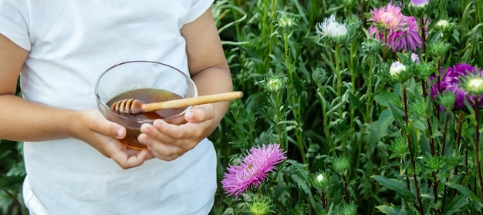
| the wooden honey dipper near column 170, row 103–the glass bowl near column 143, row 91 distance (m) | 0.11 |
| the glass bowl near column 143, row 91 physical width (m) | 0.12 |
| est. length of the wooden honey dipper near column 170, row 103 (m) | 0.15 |
